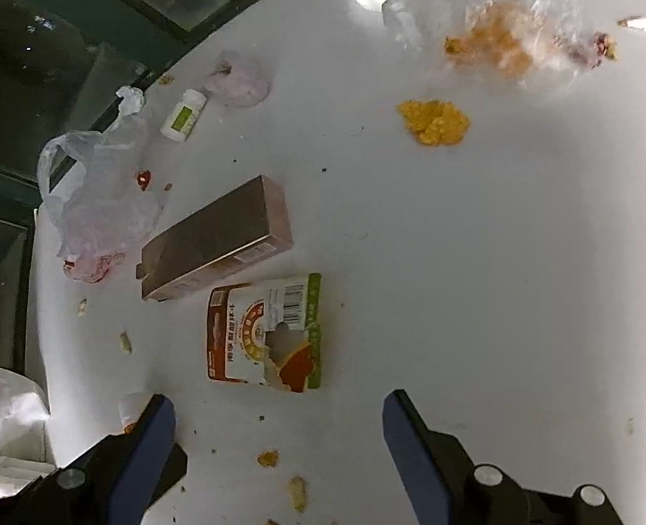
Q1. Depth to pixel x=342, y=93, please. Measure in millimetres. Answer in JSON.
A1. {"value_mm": 334}

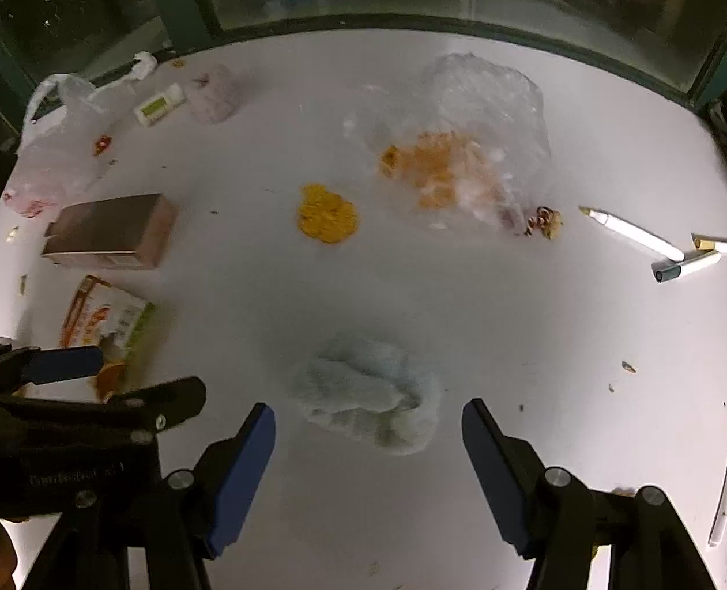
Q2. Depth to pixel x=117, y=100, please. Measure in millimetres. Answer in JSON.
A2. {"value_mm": 329}

